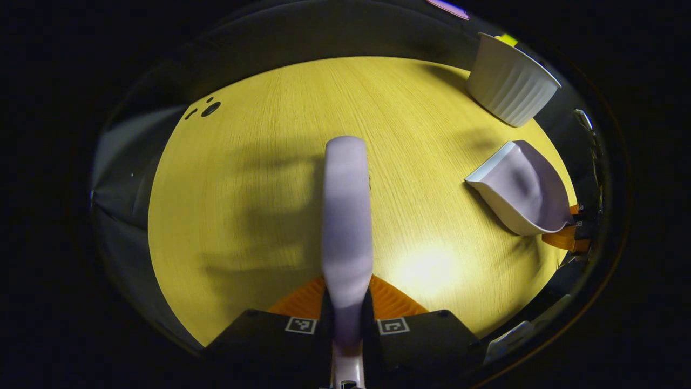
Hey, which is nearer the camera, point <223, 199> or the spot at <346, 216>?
the spot at <346, 216>

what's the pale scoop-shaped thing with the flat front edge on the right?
It's a dustpan.

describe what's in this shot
A gripper with orange fingers holds a pale lilac object over a yellow wood-grain tabletop, with a whitish ribbed bin and a scoop-shaped pan held by another gripper on the right.

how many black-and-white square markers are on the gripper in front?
Two.

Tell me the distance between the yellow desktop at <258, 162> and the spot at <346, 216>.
156 mm

